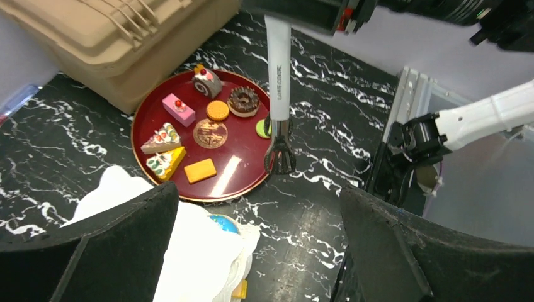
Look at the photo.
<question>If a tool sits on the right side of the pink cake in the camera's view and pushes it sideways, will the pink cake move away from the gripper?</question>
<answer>yes</answer>
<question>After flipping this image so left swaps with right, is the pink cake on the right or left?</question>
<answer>right</answer>
